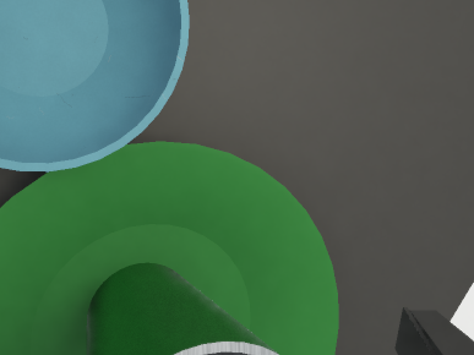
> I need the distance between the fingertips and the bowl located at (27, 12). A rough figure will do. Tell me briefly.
roughly 135 mm
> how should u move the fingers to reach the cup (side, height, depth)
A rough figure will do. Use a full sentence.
The cup is 0 mm left, 19 mm down and 20 mm forward.
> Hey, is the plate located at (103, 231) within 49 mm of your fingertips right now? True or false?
false
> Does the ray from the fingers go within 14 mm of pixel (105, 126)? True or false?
false
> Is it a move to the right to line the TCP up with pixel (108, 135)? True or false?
false
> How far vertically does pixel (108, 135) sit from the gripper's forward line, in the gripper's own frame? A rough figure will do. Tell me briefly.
Around 19 mm up, I think.
